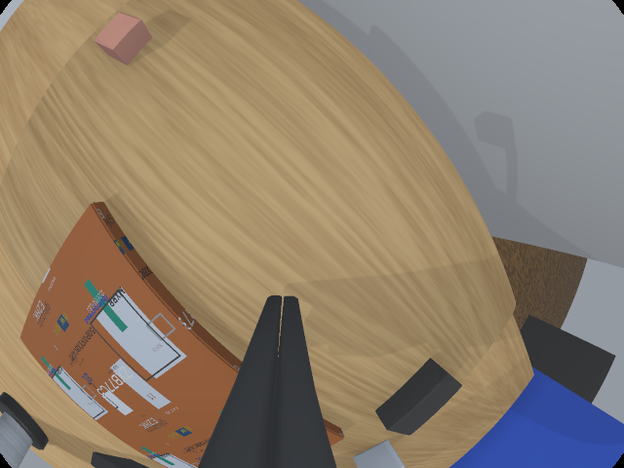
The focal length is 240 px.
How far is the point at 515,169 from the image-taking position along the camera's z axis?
13.23 inches

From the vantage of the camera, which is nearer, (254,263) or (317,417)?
(317,417)

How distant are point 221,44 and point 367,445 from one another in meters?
0.30

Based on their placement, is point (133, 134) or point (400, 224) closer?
point (133, 134)

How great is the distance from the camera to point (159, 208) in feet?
0.30

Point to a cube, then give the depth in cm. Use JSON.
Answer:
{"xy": [379, 457], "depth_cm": 13.7}

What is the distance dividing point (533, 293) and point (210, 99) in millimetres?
2639

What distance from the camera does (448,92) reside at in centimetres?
32.9

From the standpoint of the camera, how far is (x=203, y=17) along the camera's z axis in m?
0.08

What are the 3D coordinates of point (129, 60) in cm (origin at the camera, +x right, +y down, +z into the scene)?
(-9.2, -8.7, 7.1)

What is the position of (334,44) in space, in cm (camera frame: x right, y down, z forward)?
(1.2, -9.9, 9.6)

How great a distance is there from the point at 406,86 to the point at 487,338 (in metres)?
0.46

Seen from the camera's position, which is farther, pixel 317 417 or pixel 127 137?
pixel 127 137

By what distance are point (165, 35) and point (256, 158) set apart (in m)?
0.09

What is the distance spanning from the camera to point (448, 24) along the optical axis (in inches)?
8.13

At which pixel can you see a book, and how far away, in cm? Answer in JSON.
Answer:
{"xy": [130, 346], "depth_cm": 8.5}

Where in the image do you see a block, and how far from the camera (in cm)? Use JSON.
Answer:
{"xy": [418, 399], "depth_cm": 12.2}

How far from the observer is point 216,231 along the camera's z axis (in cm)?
9.9

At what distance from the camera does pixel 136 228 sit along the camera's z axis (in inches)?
3.52

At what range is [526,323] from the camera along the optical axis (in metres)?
1.50
